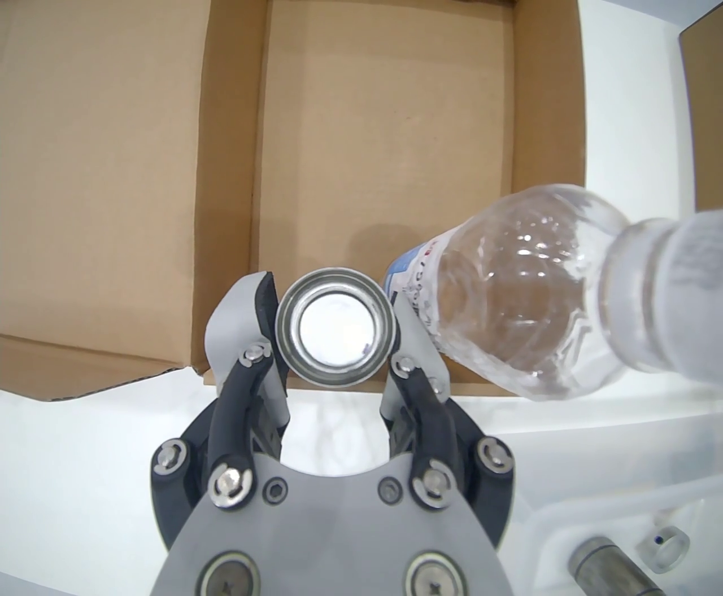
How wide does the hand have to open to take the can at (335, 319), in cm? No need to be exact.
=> 5 centimetres
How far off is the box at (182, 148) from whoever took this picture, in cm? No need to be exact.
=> 14 centimetres
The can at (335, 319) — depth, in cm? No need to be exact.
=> 10 centimetres
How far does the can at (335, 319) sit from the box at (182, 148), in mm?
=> 130 millimetres
